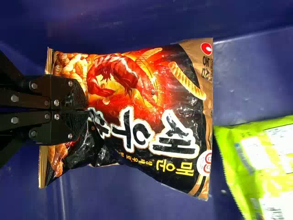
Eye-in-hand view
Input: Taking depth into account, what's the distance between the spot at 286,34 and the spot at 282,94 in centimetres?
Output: Estimated: 8.8 cm.
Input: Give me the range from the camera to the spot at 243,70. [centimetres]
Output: It's about 25.3 cm away.
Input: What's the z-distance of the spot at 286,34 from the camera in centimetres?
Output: Estimated at 25.3 cm.
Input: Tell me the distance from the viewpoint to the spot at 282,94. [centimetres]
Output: Close to 24.1 cm.
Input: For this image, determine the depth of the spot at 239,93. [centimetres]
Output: It's 24.9 cm away.
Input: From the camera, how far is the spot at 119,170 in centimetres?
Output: 24.7 cm or so.
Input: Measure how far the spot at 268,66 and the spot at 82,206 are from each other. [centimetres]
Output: It comes to 32.2 cm.
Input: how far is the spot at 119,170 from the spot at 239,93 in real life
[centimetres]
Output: Somewhere around 19.7 cm.
